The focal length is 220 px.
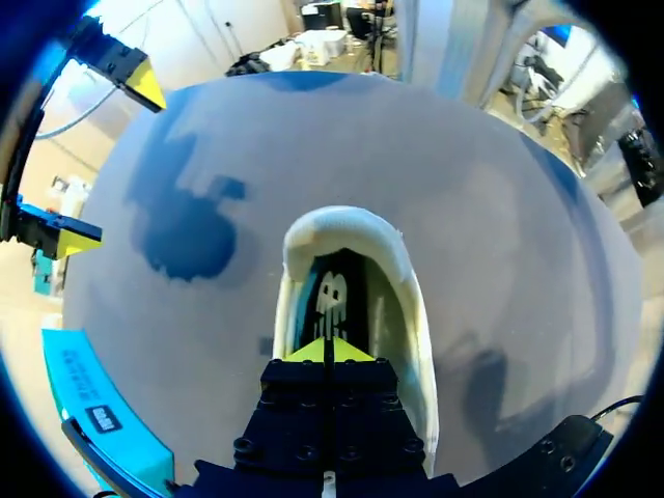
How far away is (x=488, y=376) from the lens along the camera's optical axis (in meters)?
0.144

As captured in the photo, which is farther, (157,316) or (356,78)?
(356,78)

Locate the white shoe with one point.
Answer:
(414, 310)

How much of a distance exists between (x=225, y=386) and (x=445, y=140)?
0.363 meters

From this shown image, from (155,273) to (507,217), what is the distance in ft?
1.395

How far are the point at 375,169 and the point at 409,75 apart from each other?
57.2cm

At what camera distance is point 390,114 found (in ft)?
0.741

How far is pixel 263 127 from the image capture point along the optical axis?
24.5cm

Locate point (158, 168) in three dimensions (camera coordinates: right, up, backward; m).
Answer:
(-0.292, 0.145, -0.265)

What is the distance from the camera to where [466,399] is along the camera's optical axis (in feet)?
0.466

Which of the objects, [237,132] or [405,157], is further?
[237,132]

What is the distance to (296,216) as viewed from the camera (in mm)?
206

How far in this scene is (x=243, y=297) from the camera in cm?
19.4

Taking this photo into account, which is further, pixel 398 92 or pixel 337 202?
pixel 398 92

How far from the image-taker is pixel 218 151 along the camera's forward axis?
246mm

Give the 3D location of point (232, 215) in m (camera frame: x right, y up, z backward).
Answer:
(-0.104, 0.041, -0.216)

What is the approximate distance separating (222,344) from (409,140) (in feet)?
0.965

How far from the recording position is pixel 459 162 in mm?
200
